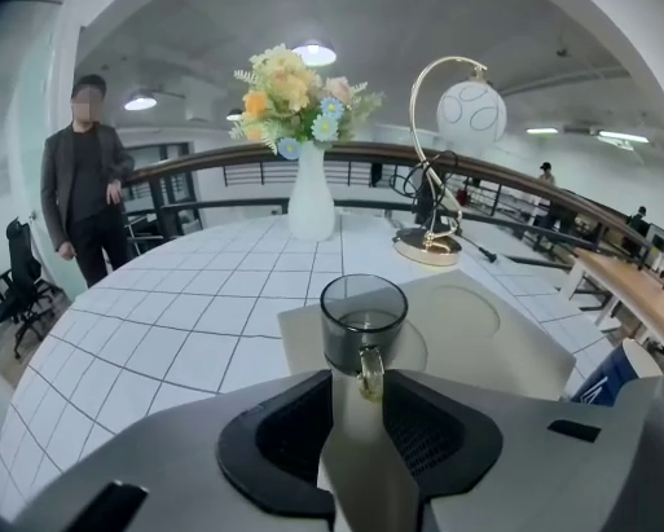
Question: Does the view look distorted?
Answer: Yes, it's curved like a fisheye view.

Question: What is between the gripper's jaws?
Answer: The handle of a see-through cup.

Question: From where this photo was taken, how far away is point (313,325)? Use millimetres.
Answer: 154

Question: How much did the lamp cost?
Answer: Can't tell from the photo.

Question: How do the gold lamp seen at (470,114) and the spot seen at (504,347) compare, which is closer to the camera?
Answer: spot seen at (504,347)

Question: Looking at this photo, what's the depth of point (175,271)? Use millimetres.
Answer: 311

